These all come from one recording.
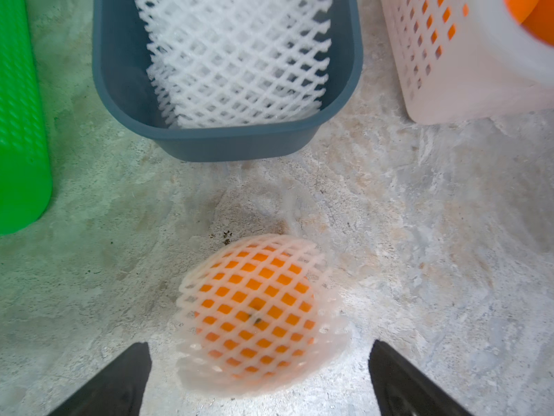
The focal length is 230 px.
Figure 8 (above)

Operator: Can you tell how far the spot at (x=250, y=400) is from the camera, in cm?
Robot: 16.3
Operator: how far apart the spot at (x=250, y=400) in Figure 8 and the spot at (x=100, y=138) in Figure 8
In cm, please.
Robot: 22.6
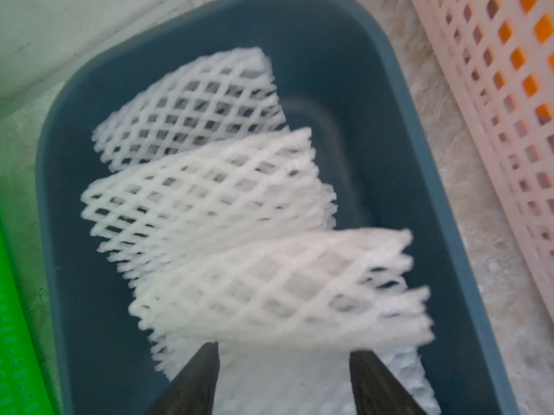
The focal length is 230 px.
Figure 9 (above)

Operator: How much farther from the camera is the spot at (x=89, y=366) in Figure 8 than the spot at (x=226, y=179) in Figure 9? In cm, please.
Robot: 6.4
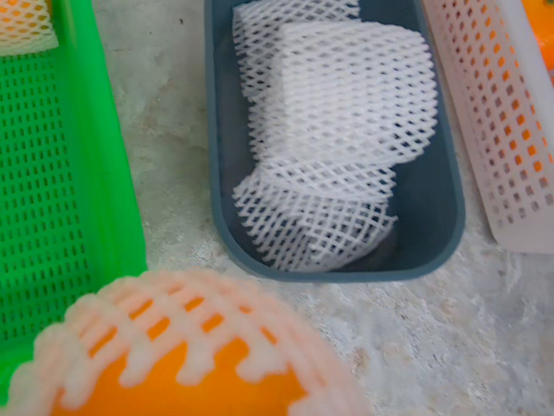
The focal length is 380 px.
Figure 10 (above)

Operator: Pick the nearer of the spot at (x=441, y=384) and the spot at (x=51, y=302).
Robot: spot at (x=51, y=302)
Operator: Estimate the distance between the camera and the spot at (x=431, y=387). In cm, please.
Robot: 29.9
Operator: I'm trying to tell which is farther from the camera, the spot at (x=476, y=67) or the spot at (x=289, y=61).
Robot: spot at (x=476, y=67)
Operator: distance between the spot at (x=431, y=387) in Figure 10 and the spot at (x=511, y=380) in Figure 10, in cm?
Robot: 5.8
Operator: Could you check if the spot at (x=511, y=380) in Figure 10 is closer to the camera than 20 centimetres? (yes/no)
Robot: no
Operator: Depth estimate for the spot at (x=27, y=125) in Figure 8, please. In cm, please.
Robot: 15.8
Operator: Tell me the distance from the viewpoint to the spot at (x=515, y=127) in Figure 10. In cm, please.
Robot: 30.1
